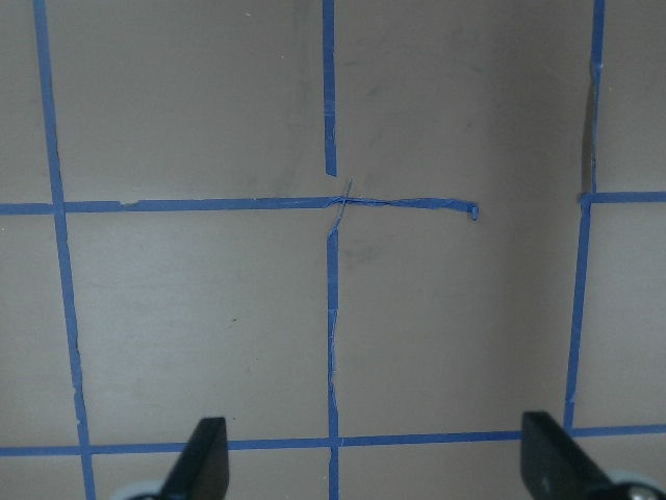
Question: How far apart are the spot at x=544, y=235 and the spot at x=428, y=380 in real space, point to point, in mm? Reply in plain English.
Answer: The spot at x=544, y=235 and the spot at x=428, y=380 sit about 179 mm from each other.

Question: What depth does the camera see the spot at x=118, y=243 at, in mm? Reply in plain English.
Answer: The spot at x=118, y=243 has a depth from the camera of 437 mm.

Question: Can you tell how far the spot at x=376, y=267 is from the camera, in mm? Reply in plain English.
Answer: The z-distance from the camera to the spot at x=376, y=267 is 452 mm.

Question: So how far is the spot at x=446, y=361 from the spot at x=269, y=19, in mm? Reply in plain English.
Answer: The estimated distance from the spot at x=269, y=19 to the spot at x=446, y=361 is 354 mm.

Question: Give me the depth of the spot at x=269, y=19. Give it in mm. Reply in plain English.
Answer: The distance from the camera to the spot at x=269, y=19 is 408 mm.

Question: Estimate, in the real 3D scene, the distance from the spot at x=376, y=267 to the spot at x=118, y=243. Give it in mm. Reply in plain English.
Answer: The spot at x=376, y=267 and the spot at x=118, y=243 are 237 mm apart.

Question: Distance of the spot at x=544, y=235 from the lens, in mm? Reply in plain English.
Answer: Measured from the camera, the spot at x=544, y=235 is 453 mm away.

